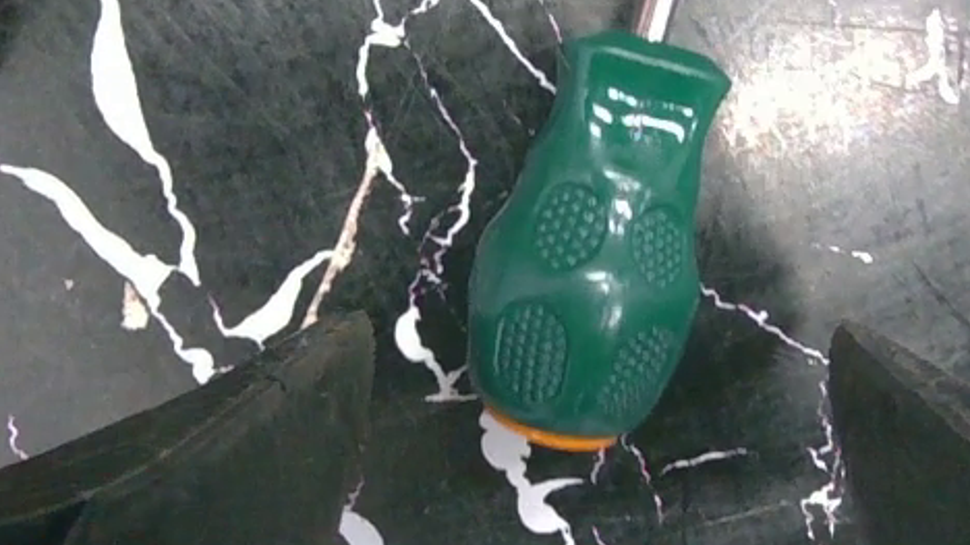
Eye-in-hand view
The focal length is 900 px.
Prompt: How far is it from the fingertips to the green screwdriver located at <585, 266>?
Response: 3.0 cm

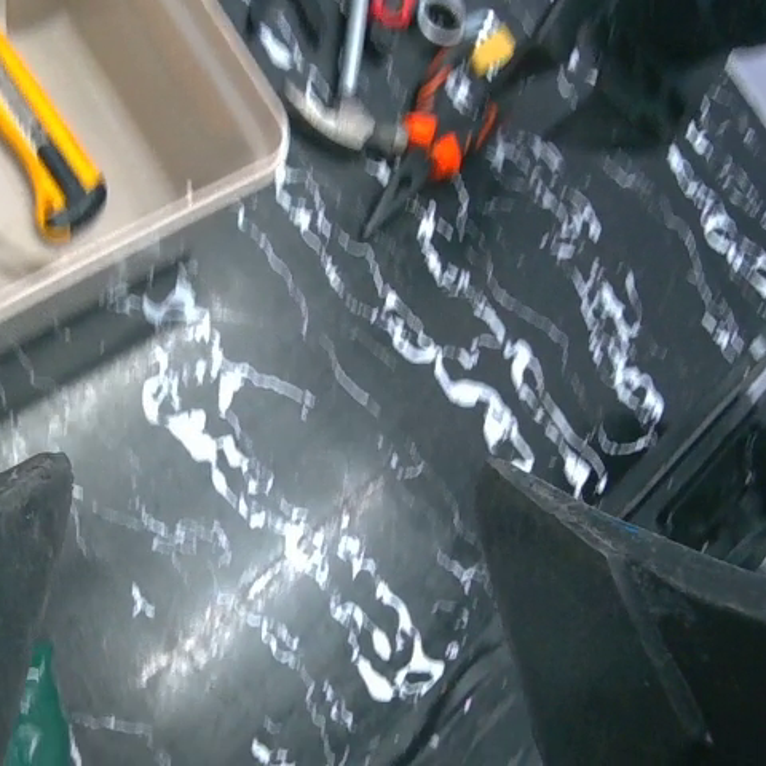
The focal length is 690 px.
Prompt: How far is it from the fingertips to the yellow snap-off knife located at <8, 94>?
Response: 28.5 cm

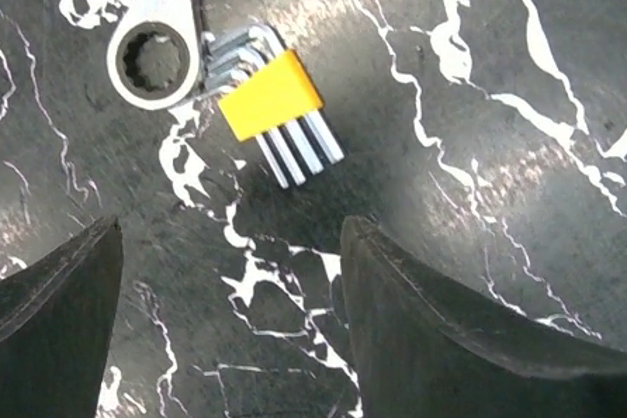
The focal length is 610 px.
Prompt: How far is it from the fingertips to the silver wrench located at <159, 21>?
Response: 10.0 cm

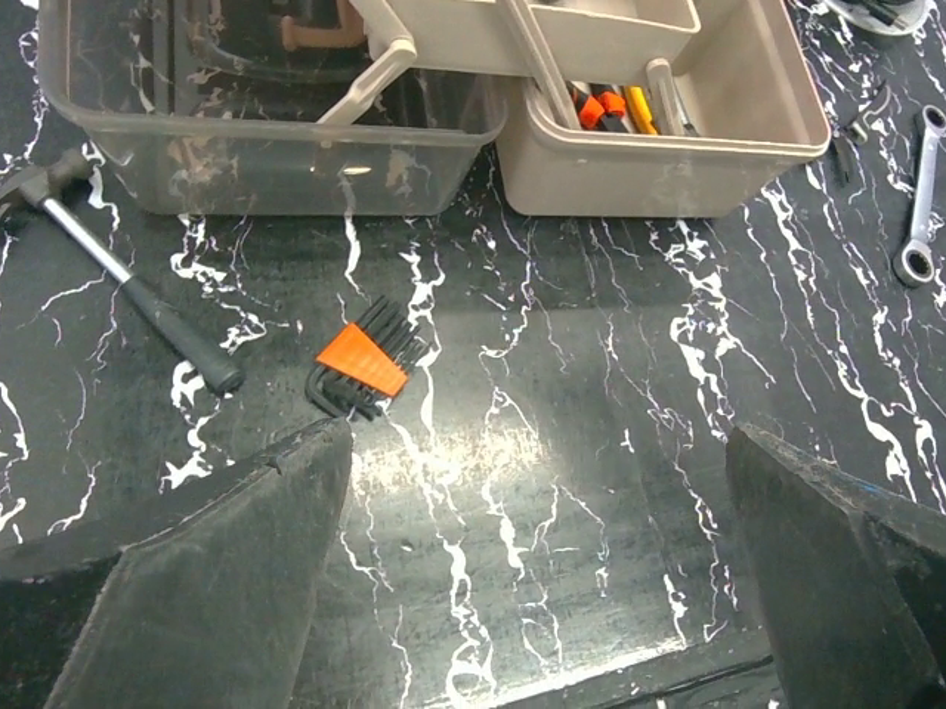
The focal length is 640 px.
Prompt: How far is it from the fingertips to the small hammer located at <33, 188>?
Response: 36.5 cm

